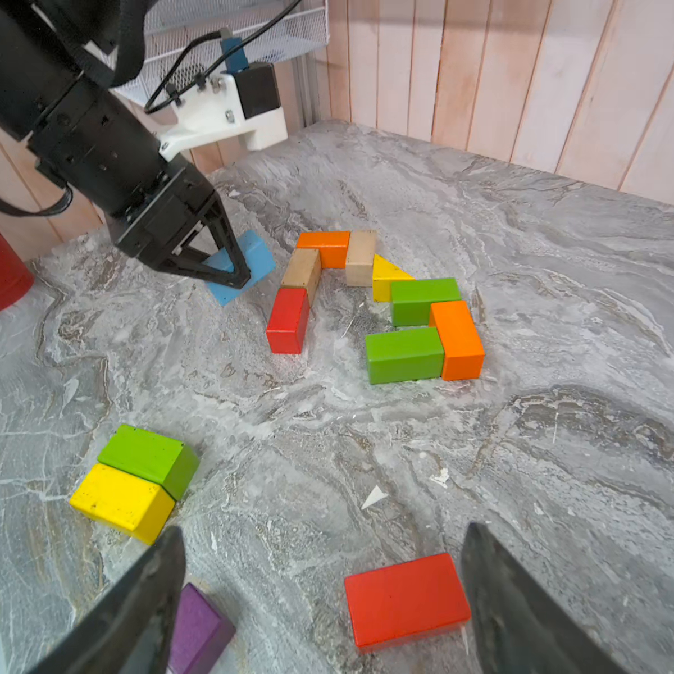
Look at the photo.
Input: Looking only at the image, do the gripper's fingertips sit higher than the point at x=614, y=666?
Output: Yes.
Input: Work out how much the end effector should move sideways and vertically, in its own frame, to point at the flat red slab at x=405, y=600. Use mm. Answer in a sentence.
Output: Go 40 millimetres to the right and 114 millimetres down.
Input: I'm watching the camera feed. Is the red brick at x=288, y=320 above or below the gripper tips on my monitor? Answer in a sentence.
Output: In the picture, the red brick at x=288, y=320 is above the gripper tips.
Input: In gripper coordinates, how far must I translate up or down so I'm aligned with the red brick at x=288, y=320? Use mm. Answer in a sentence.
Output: The gripper's vertical error to the red brick at x=288, y=320, expressed in its own frame, is 57 millimetres down.
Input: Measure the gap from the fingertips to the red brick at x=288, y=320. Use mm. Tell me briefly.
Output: Looks like 258 millimetres.
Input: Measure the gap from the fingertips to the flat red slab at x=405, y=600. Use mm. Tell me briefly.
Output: Looks like 132 millimetres.
